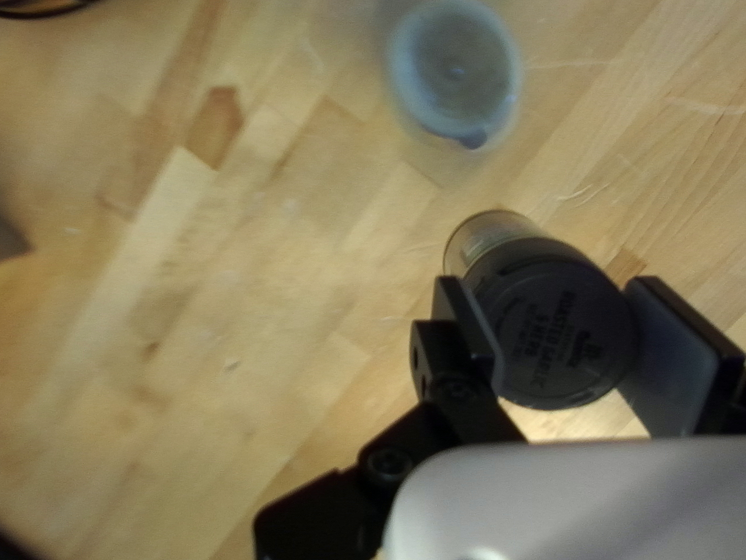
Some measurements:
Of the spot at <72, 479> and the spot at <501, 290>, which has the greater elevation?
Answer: The spot at <501, 290>.
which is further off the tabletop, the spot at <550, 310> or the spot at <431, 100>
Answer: The spot at <550, 310>.
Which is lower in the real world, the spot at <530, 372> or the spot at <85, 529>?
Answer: The spot at <85, 529>.
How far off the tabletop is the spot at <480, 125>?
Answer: 5.3 inches.
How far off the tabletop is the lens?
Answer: 13.1 inches.
